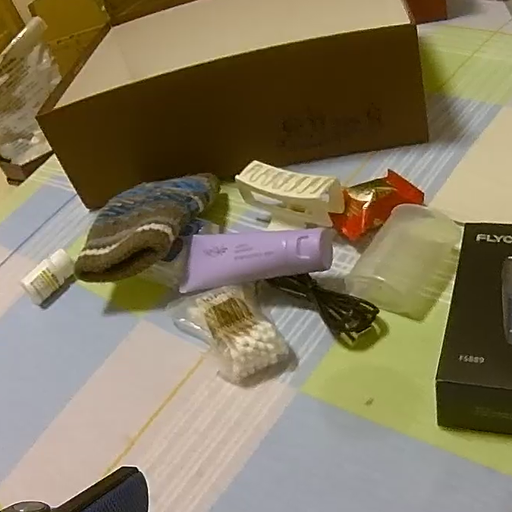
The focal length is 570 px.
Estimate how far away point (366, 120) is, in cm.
46.2
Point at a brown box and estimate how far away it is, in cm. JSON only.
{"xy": [290, 67], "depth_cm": 41.9}
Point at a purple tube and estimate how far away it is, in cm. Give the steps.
Location: (219, 259)
Endpoints: (254, 231), (257, 279)
Size in pixels = √((257 − 254)² + (279 − 231)²) = 48 px
Real size ≈ 3.3 cm
Depth = focal length × real size / size in pixels = 570 × 3.3 / 48 = 39.2 cm
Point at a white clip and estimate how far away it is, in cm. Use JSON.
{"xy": [312, 196], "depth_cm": 39.7}
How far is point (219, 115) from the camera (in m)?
0.453
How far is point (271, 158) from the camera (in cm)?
49.1
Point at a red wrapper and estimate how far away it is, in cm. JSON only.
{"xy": [371, 203], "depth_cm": 41.2}
